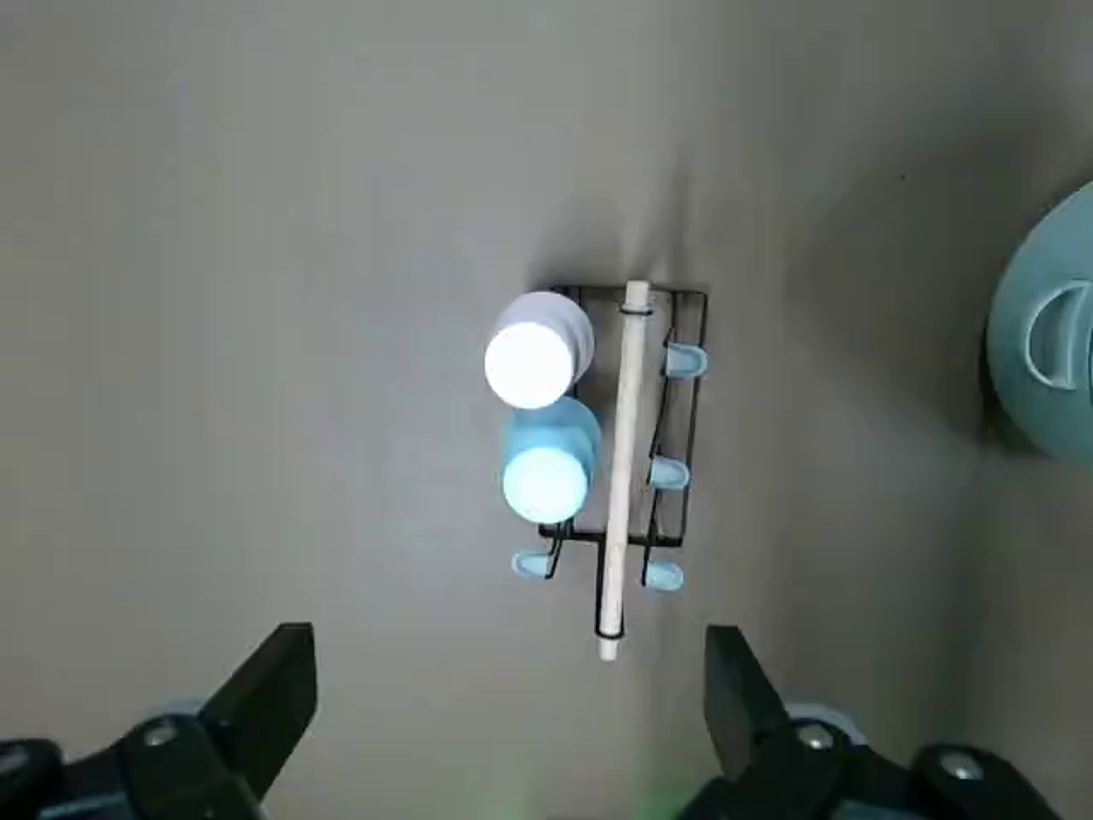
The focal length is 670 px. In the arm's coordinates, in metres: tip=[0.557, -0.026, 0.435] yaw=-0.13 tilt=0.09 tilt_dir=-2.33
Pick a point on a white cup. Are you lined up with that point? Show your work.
White cup: pixel (542, 352)
Where the gripper would land: (570, 395)
Gap right in the image: about -0.015 m
Gap up in the image: about 0.039 m
Image right, in the arm's axes = (cos(yaw), sin(yaw)) = (cos(-0.13), sin(-0.13)) = (0.992, -0.130)
Image up, in the arm's axes = (-sin(yaw), cos(yaw)) = (0.130, 0.992)
Move = gap right * image right + gap up * image up = -0.015 * (0.992, -0.130) + 0.039 * (0.130, 0.992) = (-0.010, 0.041) m
Goal = tip + move = (0.557, -0.026) + (-0.010, 0.041) = (0.547, 0.015) m
Distance to move = sqrt((-0.010)^2 + 0.041^2) = 0.042 m
Lined up (within 0.02 m)? 0.042 >= 0.02, so no
